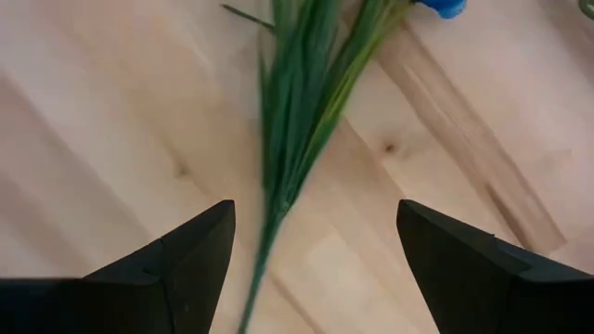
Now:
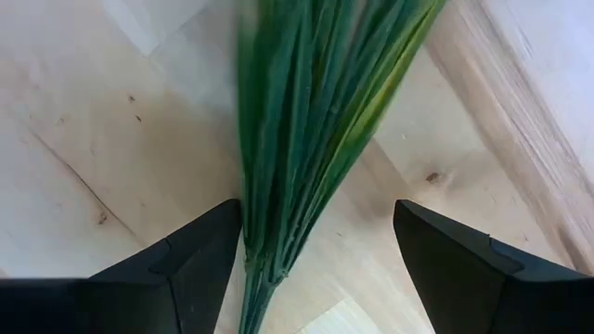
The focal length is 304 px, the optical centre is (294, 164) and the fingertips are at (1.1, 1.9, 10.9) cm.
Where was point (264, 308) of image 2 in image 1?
[276, 229]
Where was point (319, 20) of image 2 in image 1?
[308, 58]
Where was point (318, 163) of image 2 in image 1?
[306, 137]
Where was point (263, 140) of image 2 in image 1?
[277, 122]
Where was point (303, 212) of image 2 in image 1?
[297, 169]
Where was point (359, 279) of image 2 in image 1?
[344, 219]
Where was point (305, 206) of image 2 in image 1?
[298, 164]
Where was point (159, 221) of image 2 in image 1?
[214, 176]
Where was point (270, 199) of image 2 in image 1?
[278, 161]
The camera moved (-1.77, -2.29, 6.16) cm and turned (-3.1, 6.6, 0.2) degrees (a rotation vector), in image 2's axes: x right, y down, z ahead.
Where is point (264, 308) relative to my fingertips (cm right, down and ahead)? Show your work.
In image 1: (276, 229)
Lens distortion: small
With the camera's turn undone = (276, 229) rotated by (3.1, -6.6, -0.2) degrees = (241, 213)
Shift in y = 213 - 308 = -95 px
Pixels from centre = 213 - 164 = 49 px
Depth = (focal length * move down - pixels from centre * move ahead) / shift = (304 * (-2.29) - 49 * 6.16) / (-95) = (-696.16 - 301.84) / (-95) = -998 / (-95) = 10.5 cm
Right of the camera = (x - centre x) * depth / focal length = (264 - 294) * 10.5 / 304 = -1.0 cm
Down from the camera = (y - centre y) * depth / focal length = (308 - 164) * 10.5 / 304 = 5.0 cm
From the fingertips = (right, down, depth) - fingertips = (-1.0, 5.0, 10.5) - (1.1, 1.9, 10.9) = (-2.1, 3.1, -0.4) cm
Would closing now pinch that exact spot? no
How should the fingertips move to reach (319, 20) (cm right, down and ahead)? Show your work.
In image 1: (308, 58)
Lens distortion: small
With the camera's turn undone = (308, 58) rotated by (3.1, -6.6, -0.2) degrees = (272, 39)
Shift in x = 272 - 319 = -47 px
Pixels from centre = 272 - 294 = -22 px
Depth = (focal length * move right - pixels from centre * move ahead) / shift = (304 * (-1.77) - (-22) * 6.16) / (-47) = (-538.08 - (-135.52)) / (-47) = -402.56 / (-47) = 8.6 cm
Right of the camera = (x - centre x) * depth / focal length = (319 - 294) * 8.6 / 304 = 0.7 cm
Down from the camera = (y - centre y) * depth / focal length = (20 - 164) * 8.6 / 304 = -4.1 cm
From the fingertips = (right, down, depth) - fingertips = (0.7, -4.1, 8.6) - (1.1, 1.9, 10.9) = (-0.4, -6.0, -2.3) cm
Would closing now pinch that exact spot? no
